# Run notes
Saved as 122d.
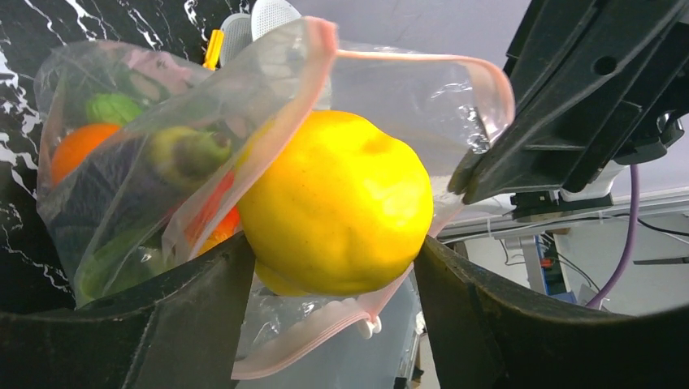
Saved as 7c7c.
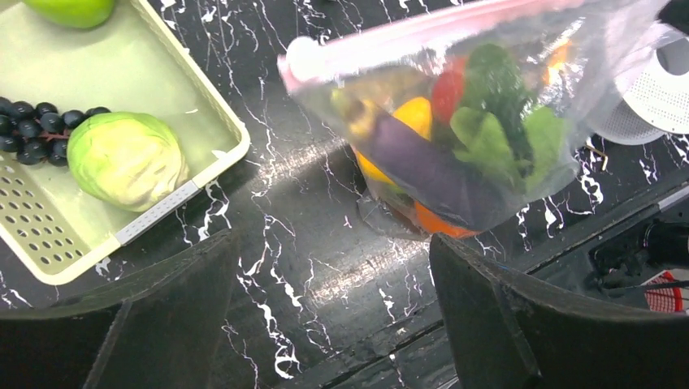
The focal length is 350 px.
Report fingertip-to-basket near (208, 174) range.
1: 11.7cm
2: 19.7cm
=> 2
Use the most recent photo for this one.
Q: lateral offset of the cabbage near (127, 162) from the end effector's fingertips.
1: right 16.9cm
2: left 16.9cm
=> 2
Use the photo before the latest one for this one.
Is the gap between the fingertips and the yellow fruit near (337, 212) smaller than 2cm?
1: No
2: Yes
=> 1
